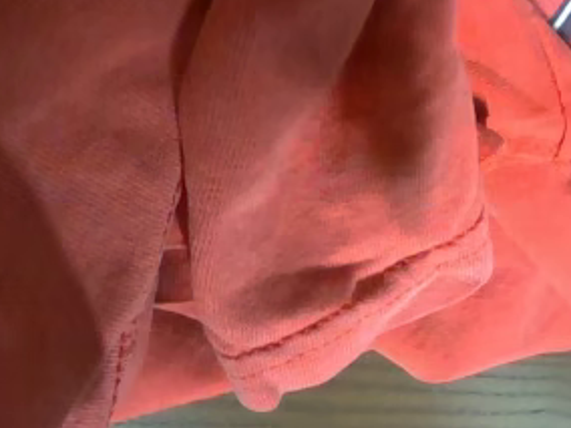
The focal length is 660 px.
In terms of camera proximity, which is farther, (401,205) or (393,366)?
(393,366)

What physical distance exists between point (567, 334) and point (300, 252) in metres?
0.14

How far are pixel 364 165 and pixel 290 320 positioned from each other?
3.7 cm

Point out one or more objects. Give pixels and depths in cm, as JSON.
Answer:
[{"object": "crumpled sleeve", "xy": [79, 183], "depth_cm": 12.4}]

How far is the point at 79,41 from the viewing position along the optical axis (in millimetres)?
116

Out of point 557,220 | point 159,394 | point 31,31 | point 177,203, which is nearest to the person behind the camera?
point 31,31

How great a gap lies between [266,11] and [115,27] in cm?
2.7

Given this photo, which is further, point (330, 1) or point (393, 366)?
point (393, 366)

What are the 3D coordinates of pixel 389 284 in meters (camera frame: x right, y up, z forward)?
(0.023, -0.016, 0.143)

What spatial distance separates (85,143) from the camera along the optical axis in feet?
0.40

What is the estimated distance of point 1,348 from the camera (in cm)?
12.5

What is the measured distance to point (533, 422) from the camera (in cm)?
26.7

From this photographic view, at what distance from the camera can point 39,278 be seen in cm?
12.5

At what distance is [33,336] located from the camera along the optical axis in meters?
0.13

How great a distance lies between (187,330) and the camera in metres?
0.15

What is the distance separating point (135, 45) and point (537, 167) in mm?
118

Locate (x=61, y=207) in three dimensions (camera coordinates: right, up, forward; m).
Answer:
(-0.041, 0.001, 0.124)

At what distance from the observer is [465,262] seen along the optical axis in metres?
0.15
